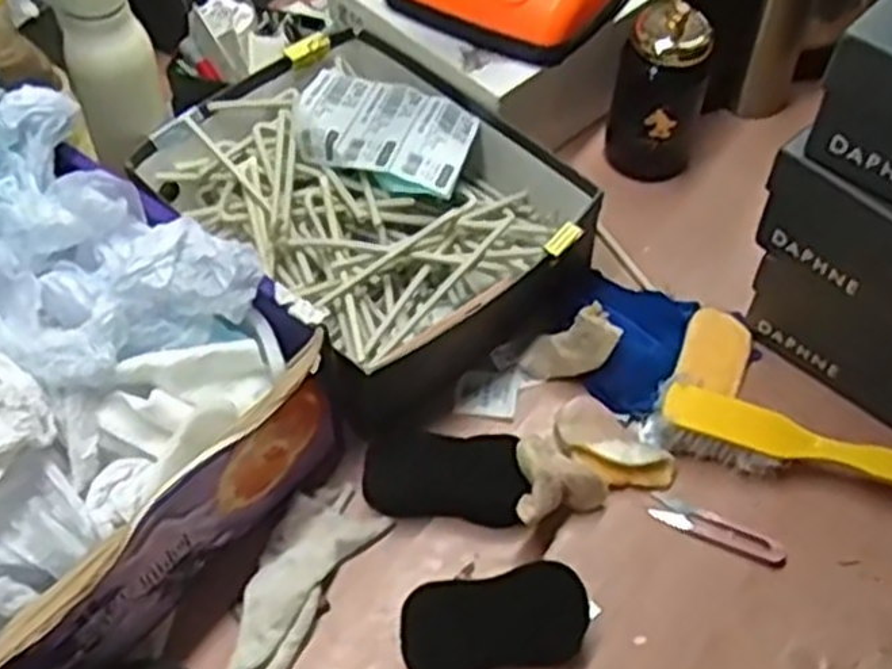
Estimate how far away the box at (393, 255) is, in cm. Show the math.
Edges: (271, 62), (521, 342)
Real size ≈ 31.2 cm
Size in the image = √((521 − 271)² + (342 − 62)²) = 375 px
Focal length ≈ 1010 px
Distance = focal length × real size ÷ size in the image = 1010 × 31.2 ÷ 375 = 84.0 cm
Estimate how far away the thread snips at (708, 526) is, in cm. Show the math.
Edges: (651, 506), (786, 559)
Real size ≈ 10.7 cm
Size in the image = √((786 − 651)² + (559 − 506)²) = 145 px
Distance = focal length × real size ÷ size in the image = 1010 × 10.7 ÷ 145 = 74.5 cm
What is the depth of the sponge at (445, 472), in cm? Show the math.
Edges: (362, 473), (529, 483)
Real size ≈ 12.5 cm
Size in the image = √((529 − 362)² + (483 − 473)²) = 167 px
Distance = focal length × real size ÷ size in the image = 1010 × 12.5 ÷ 167 = 75.6 cm
